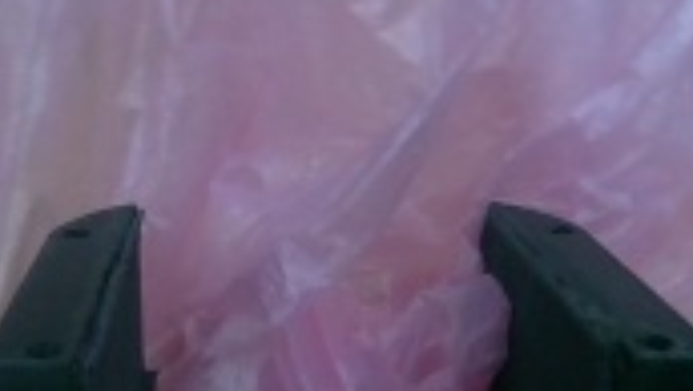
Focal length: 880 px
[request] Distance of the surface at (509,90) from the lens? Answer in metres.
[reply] Looks like 0.118 metres.
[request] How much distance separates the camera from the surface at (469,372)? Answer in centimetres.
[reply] 9.0 centimetres, roughly.
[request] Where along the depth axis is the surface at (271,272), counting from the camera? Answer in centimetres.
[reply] Maybe 9.7 centimetres.
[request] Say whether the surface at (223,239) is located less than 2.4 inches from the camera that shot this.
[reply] no
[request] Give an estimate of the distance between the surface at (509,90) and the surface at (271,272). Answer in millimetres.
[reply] Estimated: 42 millimetres.
